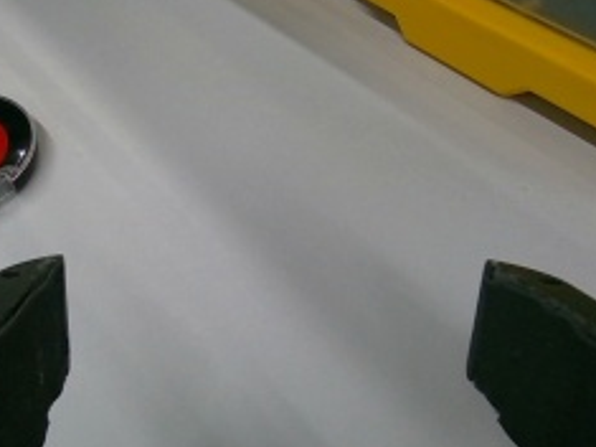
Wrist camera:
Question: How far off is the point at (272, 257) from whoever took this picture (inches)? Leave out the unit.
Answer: 7.0

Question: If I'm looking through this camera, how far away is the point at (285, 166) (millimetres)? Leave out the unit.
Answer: 202

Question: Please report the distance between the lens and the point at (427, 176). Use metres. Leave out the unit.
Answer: 0.201

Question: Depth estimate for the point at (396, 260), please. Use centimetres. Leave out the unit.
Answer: 17.9

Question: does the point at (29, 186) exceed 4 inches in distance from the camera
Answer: Yep.

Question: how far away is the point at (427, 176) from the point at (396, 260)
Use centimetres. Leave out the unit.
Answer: 3.8

